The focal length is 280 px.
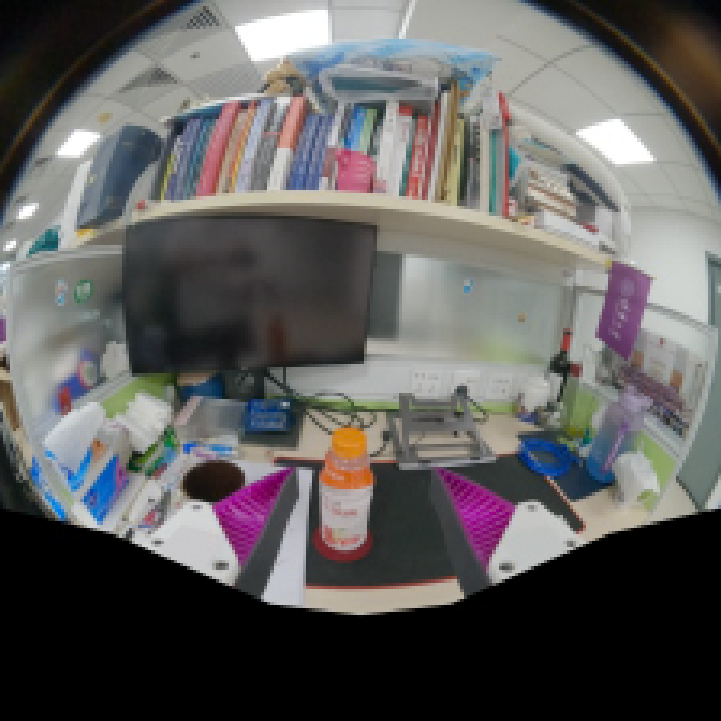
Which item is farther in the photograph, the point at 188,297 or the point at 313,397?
the point at 313,397

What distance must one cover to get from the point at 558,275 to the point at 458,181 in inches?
19.38

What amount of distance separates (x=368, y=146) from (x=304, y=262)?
27.2 centimetres

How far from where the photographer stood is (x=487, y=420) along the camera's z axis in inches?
29.18

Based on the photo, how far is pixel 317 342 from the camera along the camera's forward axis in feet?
2.017

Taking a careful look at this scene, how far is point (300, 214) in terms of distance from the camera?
1.613ft

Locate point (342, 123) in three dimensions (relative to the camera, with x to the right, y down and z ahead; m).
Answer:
(-0.039, -0.469, 0.409)

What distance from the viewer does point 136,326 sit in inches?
17.40

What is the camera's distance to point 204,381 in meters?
0.613

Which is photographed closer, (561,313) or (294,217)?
(294,217)

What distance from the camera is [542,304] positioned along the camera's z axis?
0.703m

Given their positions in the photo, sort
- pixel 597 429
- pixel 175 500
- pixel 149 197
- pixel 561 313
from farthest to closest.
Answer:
1. pixel 561 313
2. pixel 597 429
3. pixel 149 197
4. pixel 175 500

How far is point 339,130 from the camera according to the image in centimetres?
39.6

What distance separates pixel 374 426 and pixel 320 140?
66.6 cm

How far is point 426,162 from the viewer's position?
409 mm

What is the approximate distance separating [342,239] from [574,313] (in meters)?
0.707

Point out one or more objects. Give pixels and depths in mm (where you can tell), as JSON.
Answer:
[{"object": "purple sign", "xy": [622, 307]}, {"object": "black mat", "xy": [407, 532], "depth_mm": 379}, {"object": "dark round cup", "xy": [214, 484], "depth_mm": 334}, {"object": "large black monitor", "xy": [249, 291], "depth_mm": 525}, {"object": "small bottle", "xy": [346, 490], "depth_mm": 259}]

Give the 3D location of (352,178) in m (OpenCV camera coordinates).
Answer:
(-0.016, -0.293, 0.389)
